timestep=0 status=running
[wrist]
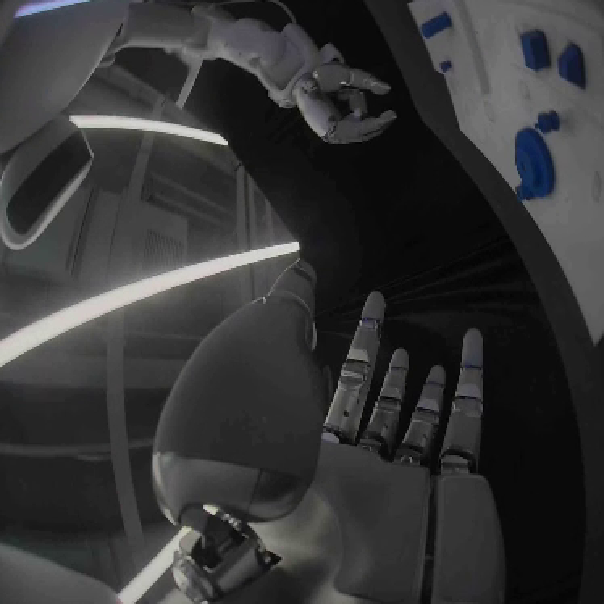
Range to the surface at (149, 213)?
2.3m
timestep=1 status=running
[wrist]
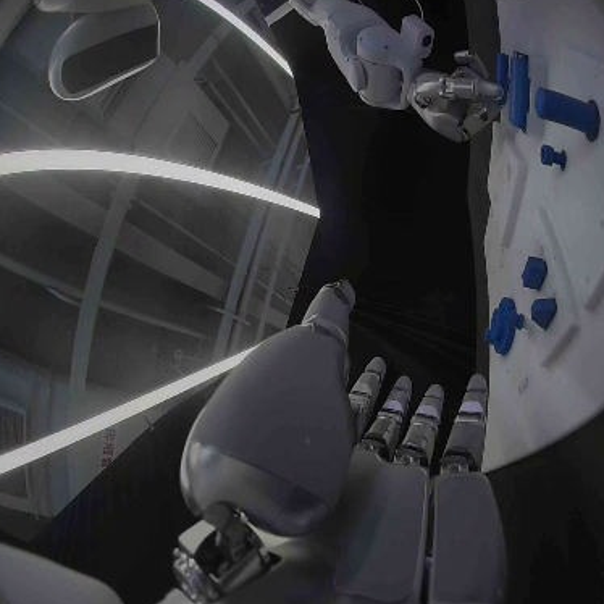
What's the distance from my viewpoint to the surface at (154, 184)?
1.8m
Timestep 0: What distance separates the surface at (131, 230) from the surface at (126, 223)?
0.1m
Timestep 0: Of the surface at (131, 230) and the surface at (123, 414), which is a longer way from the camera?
the surface at (131, 230)
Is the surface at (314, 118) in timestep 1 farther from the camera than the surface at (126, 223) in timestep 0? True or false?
false
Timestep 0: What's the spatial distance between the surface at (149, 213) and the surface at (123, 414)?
1.9m
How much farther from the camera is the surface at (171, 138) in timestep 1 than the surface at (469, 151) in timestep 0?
1.7m
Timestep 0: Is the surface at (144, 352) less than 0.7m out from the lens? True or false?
false
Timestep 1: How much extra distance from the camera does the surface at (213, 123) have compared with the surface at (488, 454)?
2.2m
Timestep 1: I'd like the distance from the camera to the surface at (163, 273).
2.1m
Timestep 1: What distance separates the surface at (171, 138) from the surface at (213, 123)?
0.6m
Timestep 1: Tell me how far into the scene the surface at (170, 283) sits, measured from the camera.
2.2m
